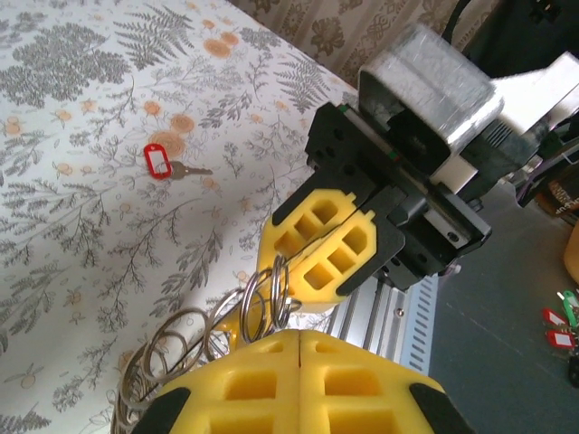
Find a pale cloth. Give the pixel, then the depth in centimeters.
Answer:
(81, 226), 31.8 centimeters

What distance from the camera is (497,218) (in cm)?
62.1

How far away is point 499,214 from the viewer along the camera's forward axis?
0.63m

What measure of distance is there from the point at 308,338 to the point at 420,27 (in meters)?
0.10

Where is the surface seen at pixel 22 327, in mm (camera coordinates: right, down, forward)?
(-203, 83, 262)

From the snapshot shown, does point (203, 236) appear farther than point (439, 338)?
No

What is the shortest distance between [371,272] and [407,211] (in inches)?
1.26

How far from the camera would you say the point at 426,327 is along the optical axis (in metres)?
0.43

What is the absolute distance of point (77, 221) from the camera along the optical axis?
318 mm

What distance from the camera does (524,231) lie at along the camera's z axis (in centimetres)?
63.5

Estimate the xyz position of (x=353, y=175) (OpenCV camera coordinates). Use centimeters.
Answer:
(2.8, -2.0, 16.5)

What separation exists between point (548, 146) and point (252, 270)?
0.27 m

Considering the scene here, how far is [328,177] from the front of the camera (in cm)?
16.4

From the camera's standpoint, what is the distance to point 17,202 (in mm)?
305

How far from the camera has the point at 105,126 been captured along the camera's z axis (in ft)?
1.25

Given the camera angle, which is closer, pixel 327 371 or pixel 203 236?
pixel 327 371

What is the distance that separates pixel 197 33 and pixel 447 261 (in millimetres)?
515

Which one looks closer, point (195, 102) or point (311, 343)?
point (311, 343)
